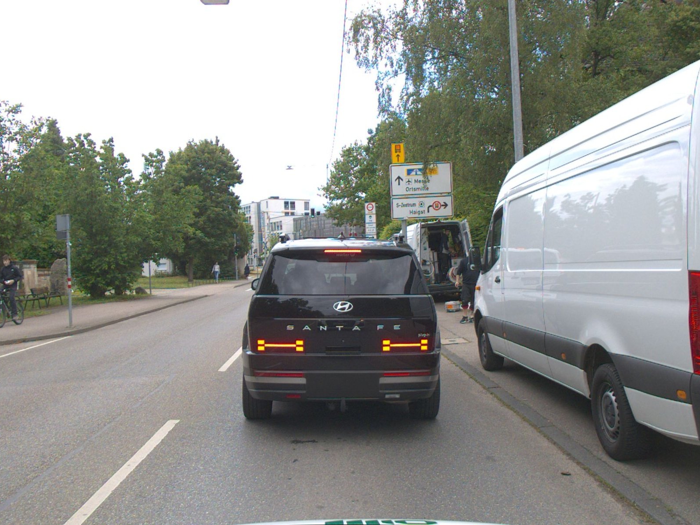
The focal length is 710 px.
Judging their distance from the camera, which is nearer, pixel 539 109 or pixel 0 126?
pixel 539 109

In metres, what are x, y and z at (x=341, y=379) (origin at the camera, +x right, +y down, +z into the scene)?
(-0.07, 0.96, 6.12)

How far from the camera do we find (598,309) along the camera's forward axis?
5544mm

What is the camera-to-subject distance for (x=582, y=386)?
6176 mm

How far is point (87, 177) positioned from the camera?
30363mm

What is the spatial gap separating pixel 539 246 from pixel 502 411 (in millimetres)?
1668

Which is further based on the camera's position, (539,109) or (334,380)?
(539,109)

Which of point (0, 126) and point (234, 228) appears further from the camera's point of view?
point (234, 228)

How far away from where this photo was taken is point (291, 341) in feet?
19.7

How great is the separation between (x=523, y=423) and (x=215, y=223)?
5817 cm

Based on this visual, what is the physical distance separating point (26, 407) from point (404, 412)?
14.1ft

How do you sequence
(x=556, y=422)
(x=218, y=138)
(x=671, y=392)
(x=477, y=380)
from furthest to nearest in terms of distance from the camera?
(x=218, y=138), (x=477, y=380), (x=556, y=422), (x=671, y=392)

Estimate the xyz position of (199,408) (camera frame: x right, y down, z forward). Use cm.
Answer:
(-159, 146, 742)

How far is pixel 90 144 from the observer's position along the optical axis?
99.5ft

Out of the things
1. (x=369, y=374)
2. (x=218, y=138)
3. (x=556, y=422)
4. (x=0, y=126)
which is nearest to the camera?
(x=369, y=374)

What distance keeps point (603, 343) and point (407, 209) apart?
1773 centimetres

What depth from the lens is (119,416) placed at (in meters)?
7.03

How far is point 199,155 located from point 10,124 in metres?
37.9

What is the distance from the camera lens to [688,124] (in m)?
4.30

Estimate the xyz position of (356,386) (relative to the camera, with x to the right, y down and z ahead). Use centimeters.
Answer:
(6, 102, 605)

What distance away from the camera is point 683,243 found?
4.28 meters

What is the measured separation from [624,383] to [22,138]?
69.5 ft

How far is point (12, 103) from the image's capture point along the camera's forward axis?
21015 mm
